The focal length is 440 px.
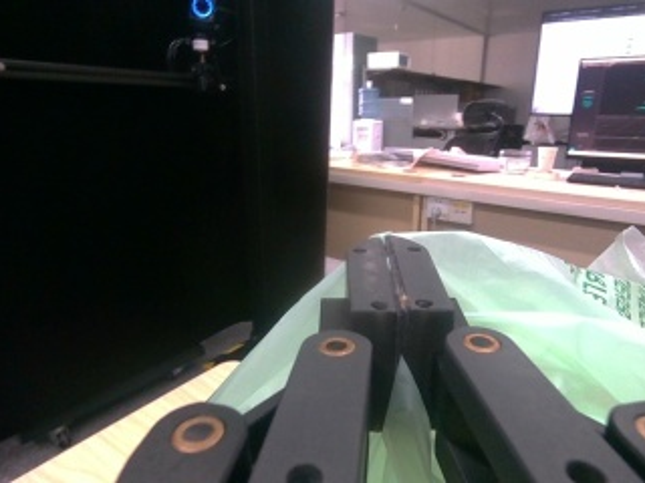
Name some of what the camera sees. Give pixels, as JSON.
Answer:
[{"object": "thin film", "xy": [561, 333]}]

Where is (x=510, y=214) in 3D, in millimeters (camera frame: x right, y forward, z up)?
(628, 1430, 91)

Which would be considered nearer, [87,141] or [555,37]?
[87,141]

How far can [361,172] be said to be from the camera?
5.698ft

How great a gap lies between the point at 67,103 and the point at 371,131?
3738 millimetres

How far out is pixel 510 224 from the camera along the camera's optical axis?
1441 mm

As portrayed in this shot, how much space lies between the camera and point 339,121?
4782 millimetres

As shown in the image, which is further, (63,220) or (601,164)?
(601,164)

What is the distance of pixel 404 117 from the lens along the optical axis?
4.623 m

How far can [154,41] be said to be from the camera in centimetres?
119.3

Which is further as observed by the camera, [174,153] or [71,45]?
[174,153]

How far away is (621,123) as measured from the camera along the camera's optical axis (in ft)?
4.914

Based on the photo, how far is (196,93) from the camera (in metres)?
1.324

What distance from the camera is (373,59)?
4.769 meters

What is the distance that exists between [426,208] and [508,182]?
30.0cm

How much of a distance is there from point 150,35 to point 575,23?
3636 millimetres

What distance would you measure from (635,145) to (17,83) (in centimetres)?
185.5

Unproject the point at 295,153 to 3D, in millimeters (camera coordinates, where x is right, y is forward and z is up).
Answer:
(-85, 1401, 279)
